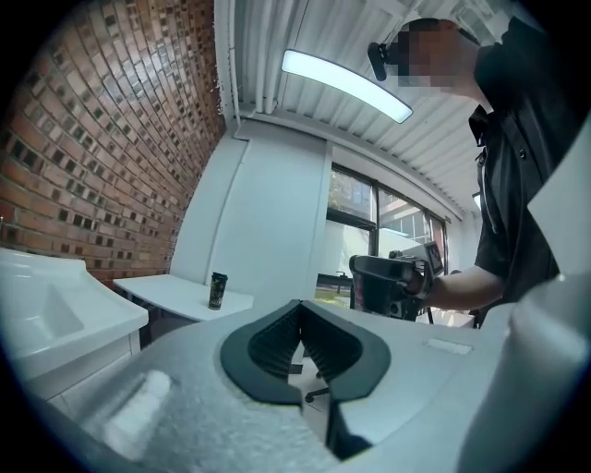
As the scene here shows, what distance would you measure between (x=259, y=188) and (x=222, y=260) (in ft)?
2.532

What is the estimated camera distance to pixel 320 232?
4.477 feet

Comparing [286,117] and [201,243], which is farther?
[286,117]

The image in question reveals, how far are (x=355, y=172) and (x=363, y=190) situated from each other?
0.321 metres

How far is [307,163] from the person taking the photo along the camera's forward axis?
1.521 meters

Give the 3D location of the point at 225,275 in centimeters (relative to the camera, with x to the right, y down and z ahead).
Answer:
(-37.6, 23.1, 67.6)

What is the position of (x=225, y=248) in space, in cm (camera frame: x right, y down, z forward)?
(-62.7, 14.7, 115.1)

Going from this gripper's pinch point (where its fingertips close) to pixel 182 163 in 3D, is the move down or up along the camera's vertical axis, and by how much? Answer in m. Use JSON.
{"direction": "up", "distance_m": 0.615}

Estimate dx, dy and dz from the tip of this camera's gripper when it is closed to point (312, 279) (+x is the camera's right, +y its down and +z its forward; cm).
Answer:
(13.9, 38.3, 113.7)

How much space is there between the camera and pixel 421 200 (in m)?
2.184

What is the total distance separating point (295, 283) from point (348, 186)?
1608 mm

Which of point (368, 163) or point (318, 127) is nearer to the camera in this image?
point (318, 127)

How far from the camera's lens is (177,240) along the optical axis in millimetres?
1058

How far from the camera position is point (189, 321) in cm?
46.8

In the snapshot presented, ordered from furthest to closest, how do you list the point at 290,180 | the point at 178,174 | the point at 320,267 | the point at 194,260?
the point at 320,267
the point at 290,180
the point at 194,260
the point at 178,174

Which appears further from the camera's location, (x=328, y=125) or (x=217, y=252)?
(x=328, y=125)

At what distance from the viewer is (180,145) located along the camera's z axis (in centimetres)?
77.1

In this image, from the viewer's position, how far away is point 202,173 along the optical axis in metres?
1.224

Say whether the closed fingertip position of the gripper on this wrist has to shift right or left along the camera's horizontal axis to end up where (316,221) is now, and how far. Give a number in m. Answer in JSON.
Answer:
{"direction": "right", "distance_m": 0.188}

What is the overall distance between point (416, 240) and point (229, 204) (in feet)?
10.135

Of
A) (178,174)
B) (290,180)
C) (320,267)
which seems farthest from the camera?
(320,267)

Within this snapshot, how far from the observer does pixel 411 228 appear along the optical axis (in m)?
2.177

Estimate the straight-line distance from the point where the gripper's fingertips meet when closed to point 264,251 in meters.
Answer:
1.155

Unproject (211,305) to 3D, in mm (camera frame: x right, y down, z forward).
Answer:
(-450, 384, 616)

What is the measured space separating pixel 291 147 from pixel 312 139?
359mm

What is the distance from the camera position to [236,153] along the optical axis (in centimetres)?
135.6

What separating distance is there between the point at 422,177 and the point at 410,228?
97.2 cm
